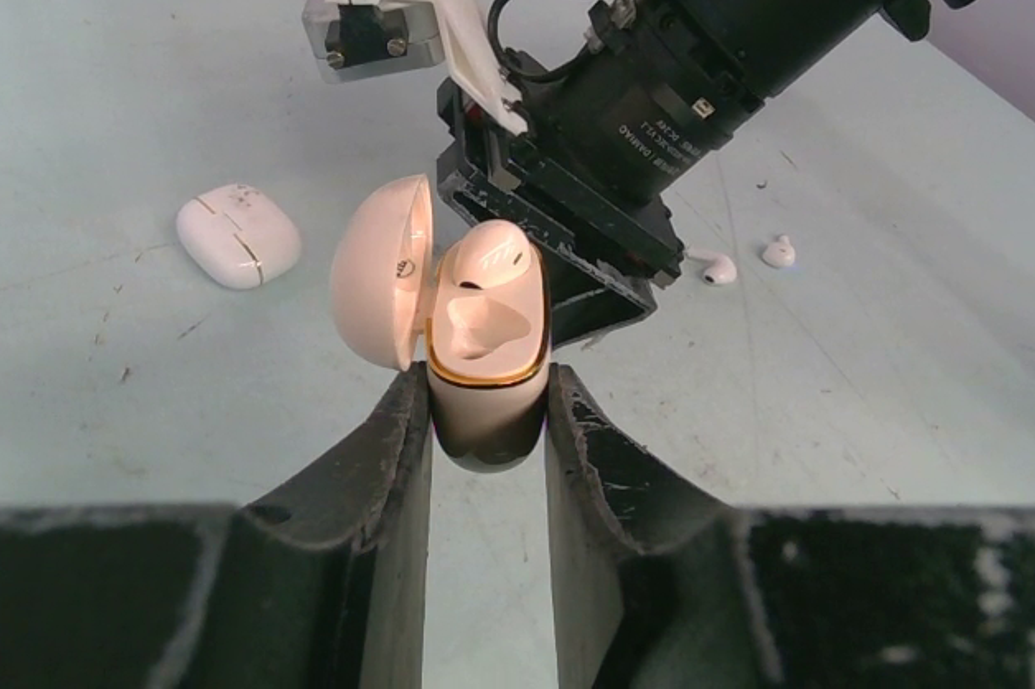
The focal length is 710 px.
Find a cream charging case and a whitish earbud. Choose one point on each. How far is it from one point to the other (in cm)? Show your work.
Cream charging case: pixel (402, 302), depth ≈ 12.0 cm
Whitish earbud: pixel (490, 259), depth ≈ 13.8 cm
Offset across the image ≈ 1.6 cm
Depth offset = 13.8 − 12.0 = 1.8 cm
Distance = √(offset across the image² + depth offset²) = √(1.6² + 1.8²) = 2.4 cm
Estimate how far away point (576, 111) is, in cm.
23.7
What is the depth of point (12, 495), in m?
0.246
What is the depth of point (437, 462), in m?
0.292
